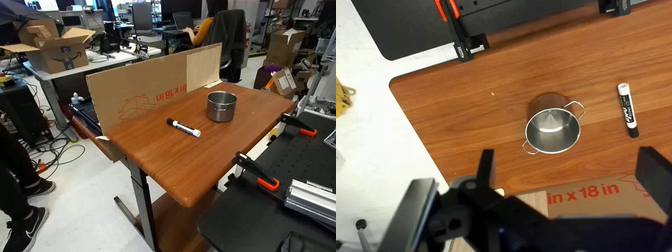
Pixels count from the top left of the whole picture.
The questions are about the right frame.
In camera coordinates, the small steel pot at (552,137) has a depth of 20.7 inches.
Measured point to point, the small steel pot at (552,137) and the wooden table at (464,105) are 7.5 inches apart.
The depth at the spot at pixel (653,183) is 5.5 inches.
The z-distance from the camera to the white marker at (627,107) is 19.0 inches.
The 3D distance between the spot at pixel (653,183) and the white marker at (627,107) comes to 15.1 inches.
The wooden table at (464,105) sits 21.0 inches from the camera.
Between the spot at pixel (387,95) and the spot at pixel (440,145), the object deeper in the scene is the spot at pixel (387,95).
The 3D distance between the spot at pixel (387,95) and the spot at pixel (606,130) comes to 49.6 inches.
